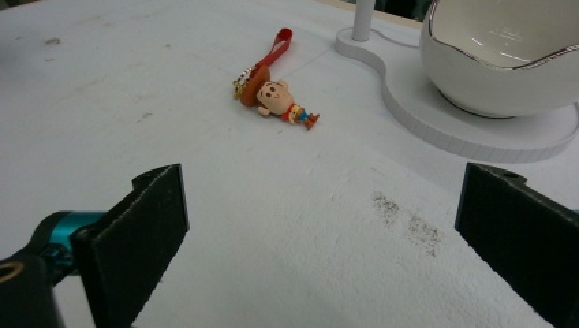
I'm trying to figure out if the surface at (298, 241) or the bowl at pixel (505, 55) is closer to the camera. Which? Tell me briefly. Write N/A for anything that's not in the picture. The surface at (298, 241), it seems.
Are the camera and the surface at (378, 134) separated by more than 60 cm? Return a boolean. false
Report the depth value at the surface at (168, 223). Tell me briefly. The depth is 8.1 cm.
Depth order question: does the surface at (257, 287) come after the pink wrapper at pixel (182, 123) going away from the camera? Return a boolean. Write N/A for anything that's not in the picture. N/A
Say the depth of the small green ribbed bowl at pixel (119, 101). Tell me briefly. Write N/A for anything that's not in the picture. N/A
